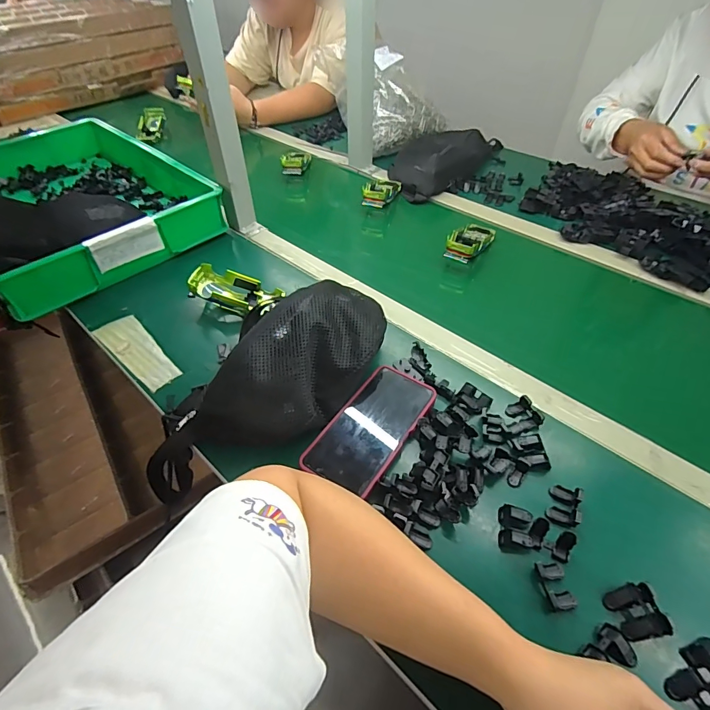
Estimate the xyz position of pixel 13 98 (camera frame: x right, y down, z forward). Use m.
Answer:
(-0.937, -0.703, 1.123)

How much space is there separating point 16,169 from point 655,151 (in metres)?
1.260

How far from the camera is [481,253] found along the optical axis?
2.356ft

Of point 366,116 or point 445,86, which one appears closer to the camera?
point 366,116

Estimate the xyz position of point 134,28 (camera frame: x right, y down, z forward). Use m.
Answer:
(-0.665, -0.985, 1.237)

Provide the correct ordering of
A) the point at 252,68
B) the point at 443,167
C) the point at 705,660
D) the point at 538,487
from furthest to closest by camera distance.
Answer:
the point at 252,68 > the point at 443,167 > the point at 538,487 > the point at 705,660

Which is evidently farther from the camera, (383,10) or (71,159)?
(383,10)

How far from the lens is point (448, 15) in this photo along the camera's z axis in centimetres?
132.2

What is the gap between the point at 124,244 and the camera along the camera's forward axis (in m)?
0.624

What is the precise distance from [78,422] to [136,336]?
0.320 m

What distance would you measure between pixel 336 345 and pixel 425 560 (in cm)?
23.7

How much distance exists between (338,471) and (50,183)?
0.918 meters

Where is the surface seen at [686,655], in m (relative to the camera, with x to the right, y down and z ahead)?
(0.256, 0.232, 0.317)

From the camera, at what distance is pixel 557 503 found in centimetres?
39.8

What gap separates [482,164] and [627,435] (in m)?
0.702

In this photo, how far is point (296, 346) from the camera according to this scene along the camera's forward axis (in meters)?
0.443

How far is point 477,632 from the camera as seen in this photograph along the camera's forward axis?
278 millimetres

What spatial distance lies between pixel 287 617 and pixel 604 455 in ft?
1.240

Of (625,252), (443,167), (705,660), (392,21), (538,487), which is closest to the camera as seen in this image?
(705,660)

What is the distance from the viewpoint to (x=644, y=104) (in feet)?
2.893

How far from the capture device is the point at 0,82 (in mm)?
1083

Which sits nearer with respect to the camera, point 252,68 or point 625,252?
point 625,252

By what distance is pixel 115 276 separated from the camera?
0.643 metres
